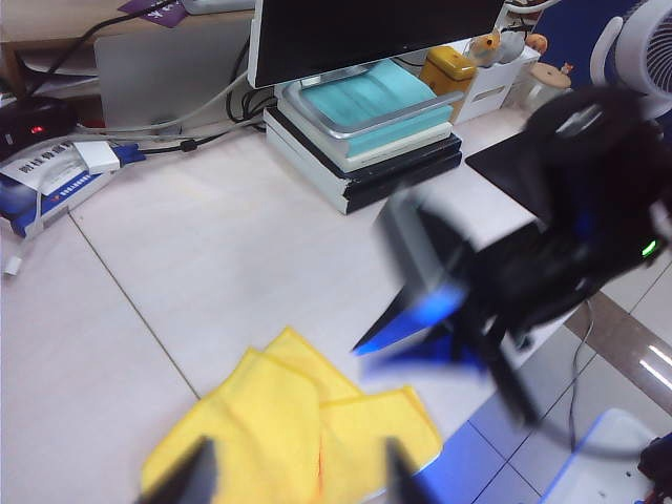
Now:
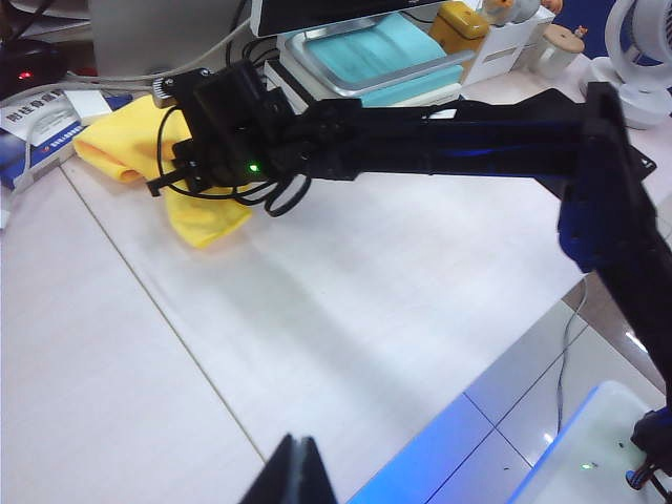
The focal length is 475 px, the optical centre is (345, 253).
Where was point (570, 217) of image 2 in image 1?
moved
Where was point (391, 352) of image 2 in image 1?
[391, 384]
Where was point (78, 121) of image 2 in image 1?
[86, 170]
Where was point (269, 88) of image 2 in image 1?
[268, 133]
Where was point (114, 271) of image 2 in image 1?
[120, 312]
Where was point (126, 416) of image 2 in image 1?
[131, 455]
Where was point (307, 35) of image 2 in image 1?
[302, 83]
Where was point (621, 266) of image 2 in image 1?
moved
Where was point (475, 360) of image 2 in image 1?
[475, 391]
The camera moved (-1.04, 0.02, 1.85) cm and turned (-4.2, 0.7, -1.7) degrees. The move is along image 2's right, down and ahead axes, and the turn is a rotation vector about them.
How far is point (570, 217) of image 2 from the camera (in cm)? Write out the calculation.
Match in image 1: it moved, so can't triangulate
Depth ≈ 34.7 cm
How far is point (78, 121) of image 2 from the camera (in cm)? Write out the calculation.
Match in image 1: (86, 170)
Lens distortion: small
Corrected for the turn = (86, 170) rotated by (4.2, -0.7, 1.7) degrees = (77, 125)
Shift in y = 125 - 121 = 4 px, too small to triangulate
Depth ≈ 59.6 cm
